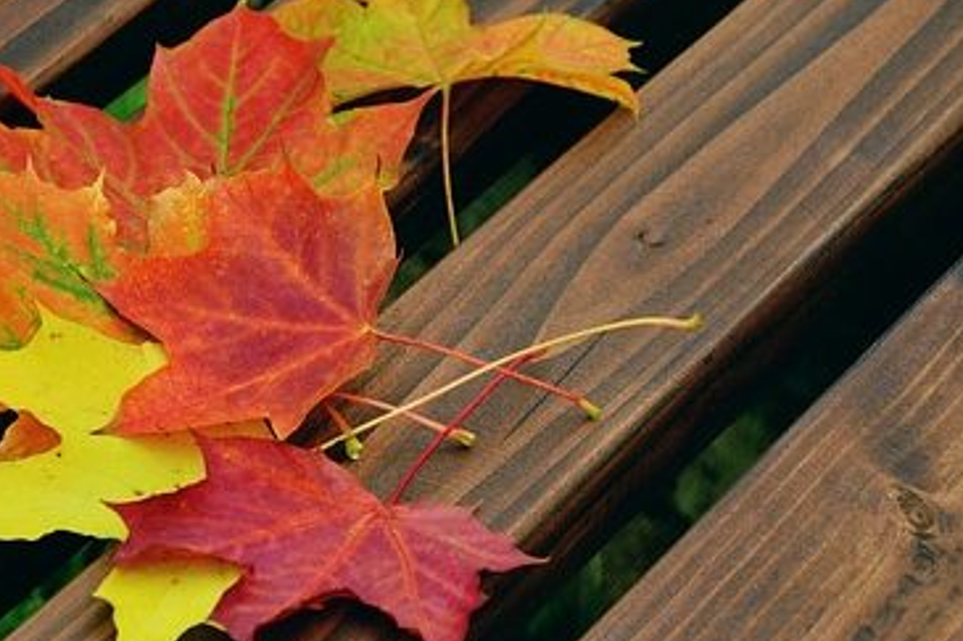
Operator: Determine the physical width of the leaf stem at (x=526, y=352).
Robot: 2 millimeters
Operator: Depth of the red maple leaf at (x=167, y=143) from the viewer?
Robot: 926 millimeters
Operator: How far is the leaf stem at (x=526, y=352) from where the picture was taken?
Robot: 898 millimeters
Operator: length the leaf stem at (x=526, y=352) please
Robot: 120 millimeters
